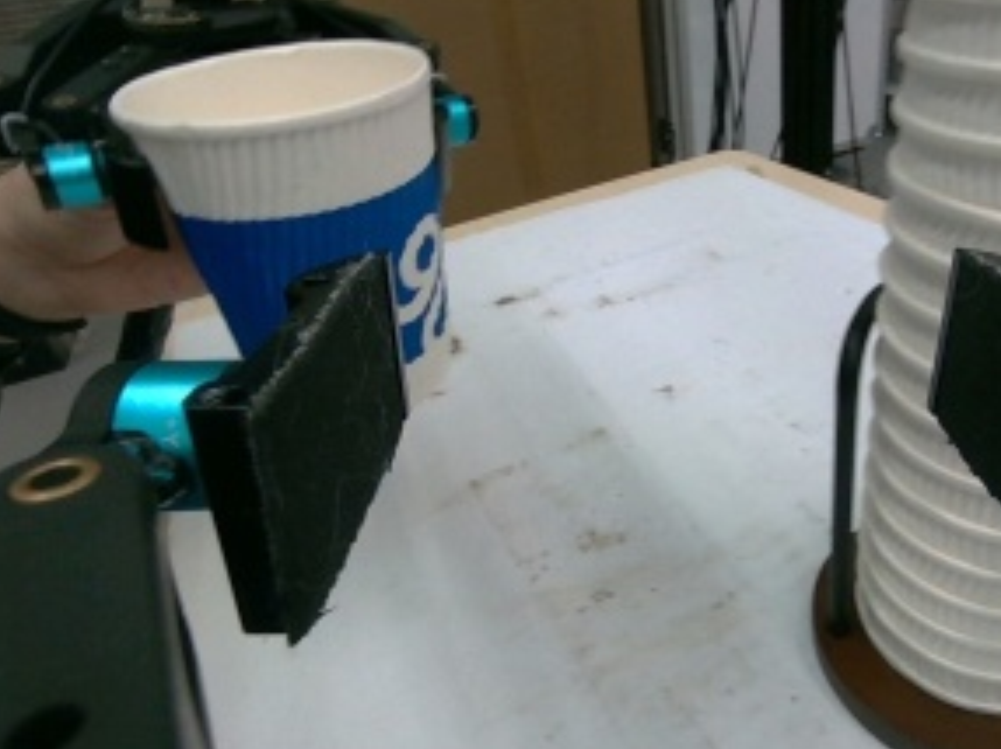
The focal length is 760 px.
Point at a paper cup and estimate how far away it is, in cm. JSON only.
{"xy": [281, 134], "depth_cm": 15.9}
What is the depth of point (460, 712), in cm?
26.5
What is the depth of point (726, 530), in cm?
32.7
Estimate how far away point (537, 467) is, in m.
0.38
